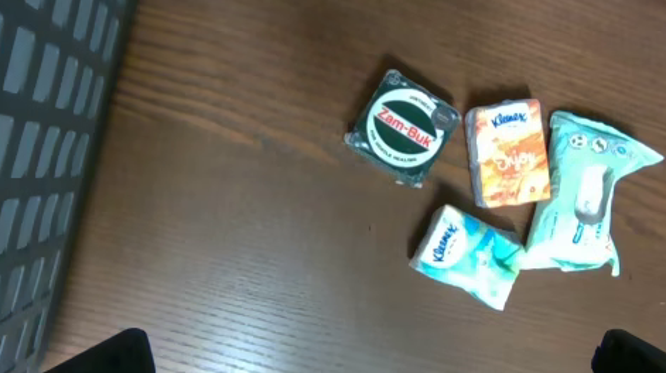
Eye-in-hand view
For a straight-on approach to the grey basket near x=24, y=2, shift the end effector 0.136m to the left and 0.062m up.
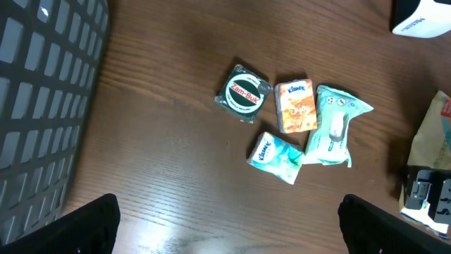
For a straight-on approach to the grey lattice basket near x=53, y=30, shift the end effector 0.134m to the left and 0.062m up.
